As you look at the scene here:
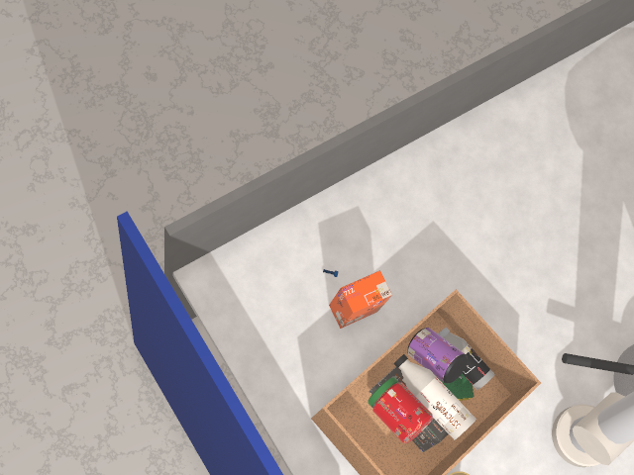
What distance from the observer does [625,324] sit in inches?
92.96

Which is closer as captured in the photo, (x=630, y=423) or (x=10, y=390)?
(x=630, y=423)

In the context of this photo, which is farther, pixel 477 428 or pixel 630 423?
pixel 477 428

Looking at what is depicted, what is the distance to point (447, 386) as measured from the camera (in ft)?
7.262

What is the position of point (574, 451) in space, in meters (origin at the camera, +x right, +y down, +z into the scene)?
(0.557, 0.465, 2.220)

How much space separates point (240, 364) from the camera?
2206mm

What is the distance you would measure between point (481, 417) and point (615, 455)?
0.302m

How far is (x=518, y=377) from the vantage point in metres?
2.173

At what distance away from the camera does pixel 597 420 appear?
2082 mm

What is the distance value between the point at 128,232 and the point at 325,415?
1.931ft

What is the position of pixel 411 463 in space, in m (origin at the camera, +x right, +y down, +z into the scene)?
(0.203, 0.485, 2.194)

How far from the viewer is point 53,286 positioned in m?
2.832

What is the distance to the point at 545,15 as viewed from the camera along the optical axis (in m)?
3.315

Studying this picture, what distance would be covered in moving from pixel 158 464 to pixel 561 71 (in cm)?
145.8

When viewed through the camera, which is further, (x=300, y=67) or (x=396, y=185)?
(x=300, y=67)

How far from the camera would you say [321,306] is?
89.36 inches

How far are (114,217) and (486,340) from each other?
1.223 metres
